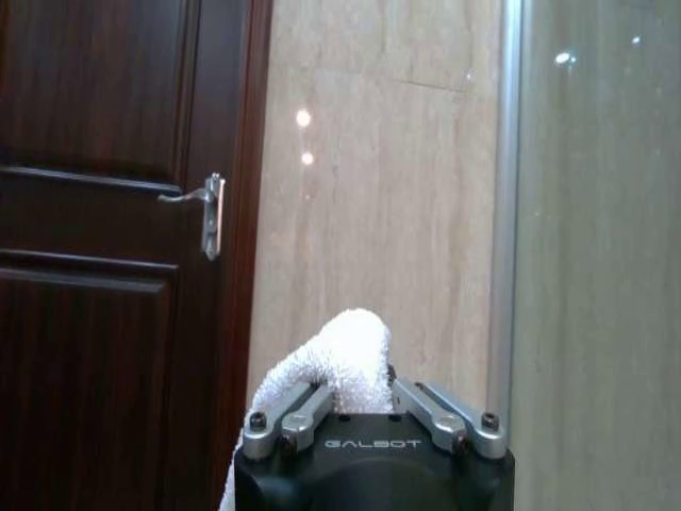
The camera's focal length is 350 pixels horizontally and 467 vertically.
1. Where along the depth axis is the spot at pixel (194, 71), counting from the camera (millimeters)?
807 mm
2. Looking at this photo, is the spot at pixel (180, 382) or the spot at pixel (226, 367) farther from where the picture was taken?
the spot at pixel (180, 382)
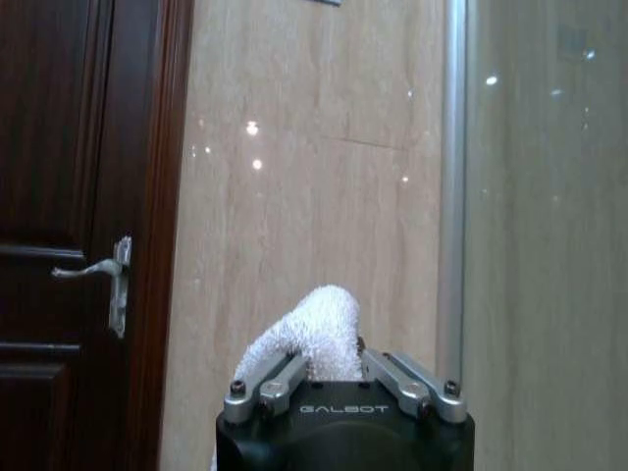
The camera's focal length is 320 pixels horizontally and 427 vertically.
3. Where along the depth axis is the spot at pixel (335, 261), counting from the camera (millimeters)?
608 mm
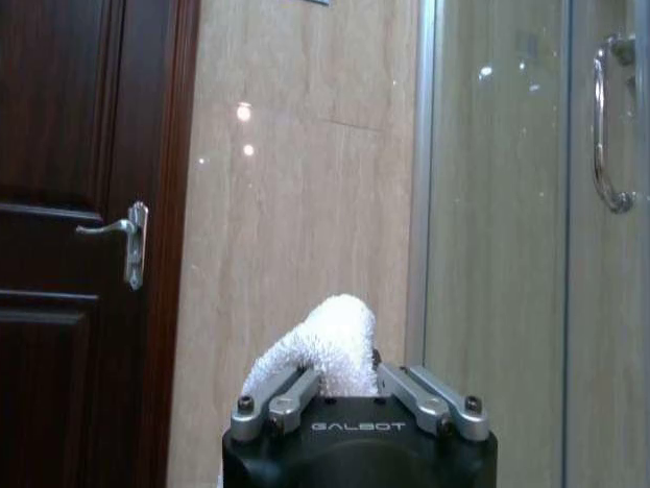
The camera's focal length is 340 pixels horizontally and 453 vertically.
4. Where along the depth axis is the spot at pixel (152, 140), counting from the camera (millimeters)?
793 mm
